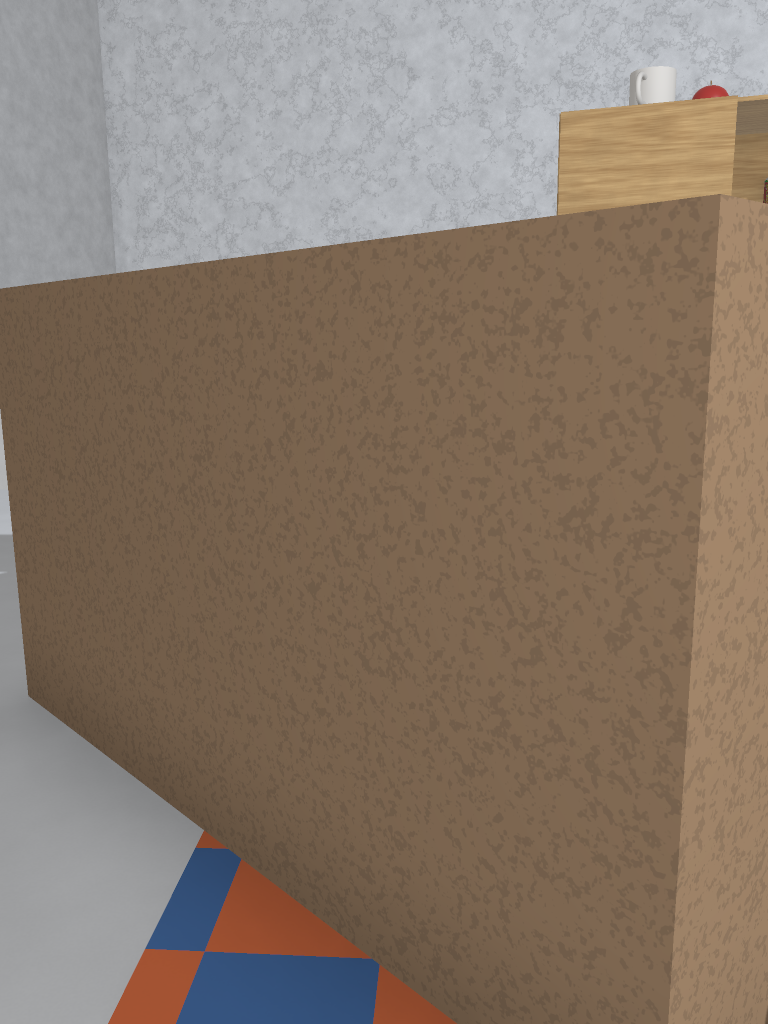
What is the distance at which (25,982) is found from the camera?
0.682 feet

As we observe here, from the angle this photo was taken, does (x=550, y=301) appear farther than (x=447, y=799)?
No

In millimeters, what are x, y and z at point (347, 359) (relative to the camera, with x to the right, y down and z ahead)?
(-8, -33, 189)

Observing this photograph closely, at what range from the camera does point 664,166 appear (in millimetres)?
1538

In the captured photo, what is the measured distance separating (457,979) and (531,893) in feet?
0.121

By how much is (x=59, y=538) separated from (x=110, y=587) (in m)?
0.042

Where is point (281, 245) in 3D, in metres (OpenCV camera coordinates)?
(-0.425, -1.106, 3.596)

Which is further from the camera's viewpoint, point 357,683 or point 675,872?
point 357,683

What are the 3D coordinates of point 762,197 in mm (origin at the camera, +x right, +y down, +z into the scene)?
(765, -636, 1752)

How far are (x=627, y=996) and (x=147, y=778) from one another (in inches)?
7.36

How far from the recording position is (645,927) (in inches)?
5.98

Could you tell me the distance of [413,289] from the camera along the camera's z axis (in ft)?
0.562

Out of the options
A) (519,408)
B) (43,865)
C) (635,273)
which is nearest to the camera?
(635,273)

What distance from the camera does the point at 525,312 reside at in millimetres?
152

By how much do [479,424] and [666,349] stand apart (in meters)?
0.040

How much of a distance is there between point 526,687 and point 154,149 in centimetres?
401.0

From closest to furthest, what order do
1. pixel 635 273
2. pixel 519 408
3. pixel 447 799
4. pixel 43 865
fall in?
pixel 635 273 < pixel 519 408 < pixel 447 799 < pixel 43 865

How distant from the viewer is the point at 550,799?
16.4 cm

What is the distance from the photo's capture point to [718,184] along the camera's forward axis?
4.970 ft

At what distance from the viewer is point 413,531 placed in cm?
18.1

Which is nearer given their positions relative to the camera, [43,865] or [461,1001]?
[461,1001]

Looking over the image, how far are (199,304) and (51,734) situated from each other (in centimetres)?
19.6

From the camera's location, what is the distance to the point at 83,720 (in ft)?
1.087
